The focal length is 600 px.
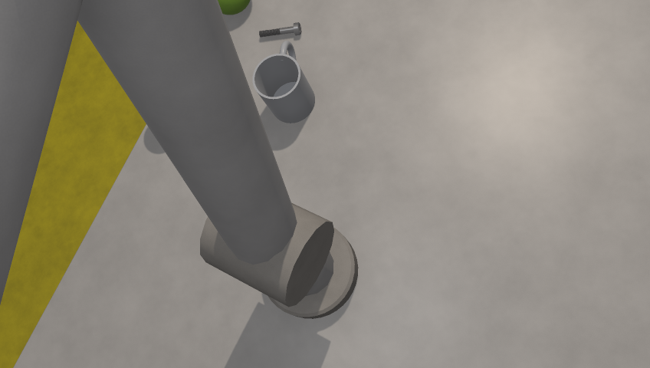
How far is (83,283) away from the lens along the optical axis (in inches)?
35.03

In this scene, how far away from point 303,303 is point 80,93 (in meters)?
1.285

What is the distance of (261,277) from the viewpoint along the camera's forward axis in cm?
59.2

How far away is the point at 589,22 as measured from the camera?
836 mm

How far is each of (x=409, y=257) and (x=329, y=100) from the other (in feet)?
0.856

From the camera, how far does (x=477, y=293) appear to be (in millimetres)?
765

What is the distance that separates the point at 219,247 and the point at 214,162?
20.4cm

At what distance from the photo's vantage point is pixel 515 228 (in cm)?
77.7

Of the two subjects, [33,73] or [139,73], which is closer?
[33,73]

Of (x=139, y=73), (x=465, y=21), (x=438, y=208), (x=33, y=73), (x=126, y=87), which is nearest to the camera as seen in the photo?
(x=33, y=73)

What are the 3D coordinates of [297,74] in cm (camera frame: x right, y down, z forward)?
(-4.1, -15.9, 87.7)

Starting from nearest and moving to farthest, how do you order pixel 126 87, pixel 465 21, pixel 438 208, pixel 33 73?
pixel 33 73 → pixel 126 87 → pixel 438 208 → pixel 465 21

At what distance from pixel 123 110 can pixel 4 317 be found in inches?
25.30

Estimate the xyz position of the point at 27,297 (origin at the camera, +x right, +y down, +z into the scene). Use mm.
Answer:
(-797, 305, 1615)

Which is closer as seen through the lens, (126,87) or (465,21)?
(126,87)

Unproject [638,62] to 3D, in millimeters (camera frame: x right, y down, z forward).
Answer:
(419, -162, 805)

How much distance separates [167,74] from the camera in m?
0.333

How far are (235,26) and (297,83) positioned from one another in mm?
219

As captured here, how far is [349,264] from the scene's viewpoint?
0.775 m

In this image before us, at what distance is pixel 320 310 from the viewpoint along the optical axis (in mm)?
767

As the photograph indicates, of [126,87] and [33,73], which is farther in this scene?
[126,87]

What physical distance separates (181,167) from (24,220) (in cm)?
145.8

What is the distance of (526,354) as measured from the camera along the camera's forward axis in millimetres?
732
